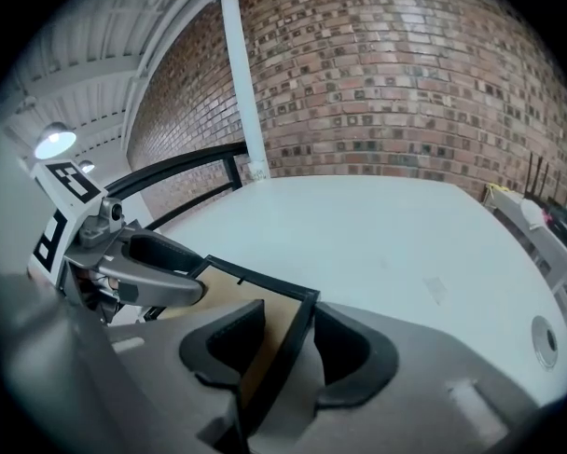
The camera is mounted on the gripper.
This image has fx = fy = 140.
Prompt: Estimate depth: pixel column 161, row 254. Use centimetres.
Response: 14.8 cm.

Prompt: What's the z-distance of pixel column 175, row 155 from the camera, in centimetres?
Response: 128.9 cm.

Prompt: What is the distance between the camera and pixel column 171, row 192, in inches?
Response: 71.3 in.

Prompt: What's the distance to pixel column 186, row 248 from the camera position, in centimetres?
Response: 17.0 cm.

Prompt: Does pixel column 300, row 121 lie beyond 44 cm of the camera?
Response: Yes.

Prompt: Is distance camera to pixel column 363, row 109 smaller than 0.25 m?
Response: No.

